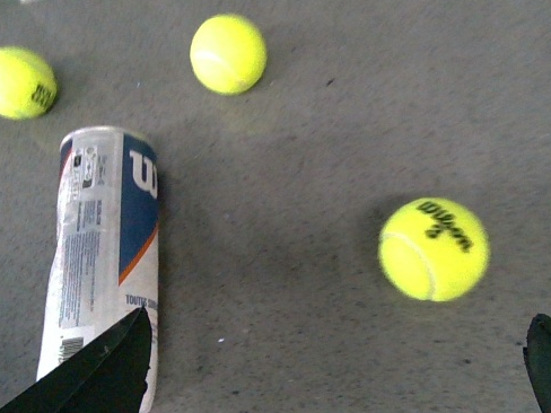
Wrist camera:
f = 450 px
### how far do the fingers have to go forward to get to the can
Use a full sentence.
The along-axis distance from the fingertips to the can works out to 170 millimetres.

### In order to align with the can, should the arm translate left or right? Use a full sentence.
Relative to the gripper, the can is on the left.

